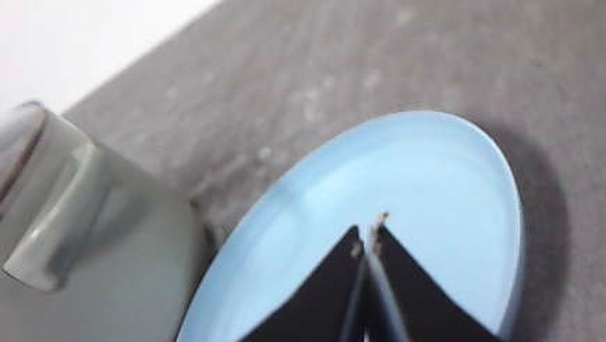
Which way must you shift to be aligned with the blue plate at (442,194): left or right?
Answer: right
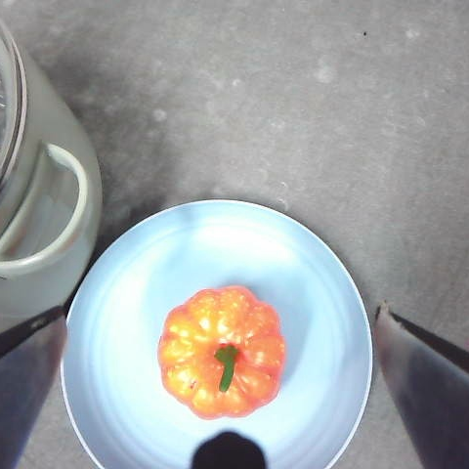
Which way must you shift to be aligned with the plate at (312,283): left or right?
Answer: right
